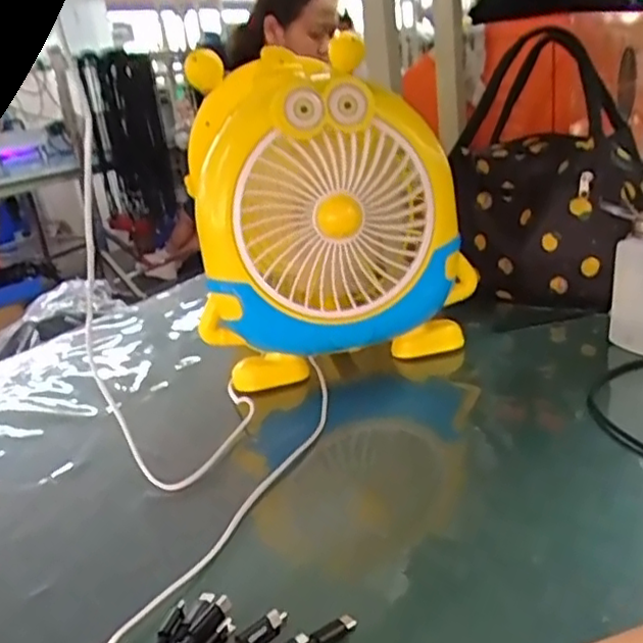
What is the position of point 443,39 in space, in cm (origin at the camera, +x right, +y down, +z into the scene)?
(16.4, -37.8, 89.7)

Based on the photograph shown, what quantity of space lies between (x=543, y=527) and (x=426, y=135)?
0.375 metres

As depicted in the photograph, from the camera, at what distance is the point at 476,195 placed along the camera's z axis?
76.7 cm

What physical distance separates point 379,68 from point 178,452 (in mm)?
504

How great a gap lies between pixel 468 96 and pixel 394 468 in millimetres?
573

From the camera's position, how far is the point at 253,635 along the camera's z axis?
33.2 centimetres

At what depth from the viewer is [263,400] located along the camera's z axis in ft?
2.145

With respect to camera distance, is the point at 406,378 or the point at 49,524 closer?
the point at 49,524

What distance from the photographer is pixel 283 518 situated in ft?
2.147

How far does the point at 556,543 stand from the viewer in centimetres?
40.3

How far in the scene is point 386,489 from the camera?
68.5 cm

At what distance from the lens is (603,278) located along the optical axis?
720mm

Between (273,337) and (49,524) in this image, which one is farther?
(273,337)

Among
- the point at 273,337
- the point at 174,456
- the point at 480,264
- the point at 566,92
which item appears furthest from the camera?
the point at 566,92

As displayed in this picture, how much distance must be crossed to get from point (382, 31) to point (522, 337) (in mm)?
373

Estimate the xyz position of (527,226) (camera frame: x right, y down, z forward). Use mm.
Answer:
(229, -106, 745)

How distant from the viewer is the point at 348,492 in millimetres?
677

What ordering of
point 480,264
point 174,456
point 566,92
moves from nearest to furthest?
point 174,456 < point 480,264 < point 566,92

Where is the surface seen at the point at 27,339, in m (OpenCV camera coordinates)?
(-0.548, 0.033, 1.245)

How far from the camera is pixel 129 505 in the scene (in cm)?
48.4

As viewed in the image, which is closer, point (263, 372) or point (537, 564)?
point (537, 564)

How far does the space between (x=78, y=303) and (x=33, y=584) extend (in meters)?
0.979
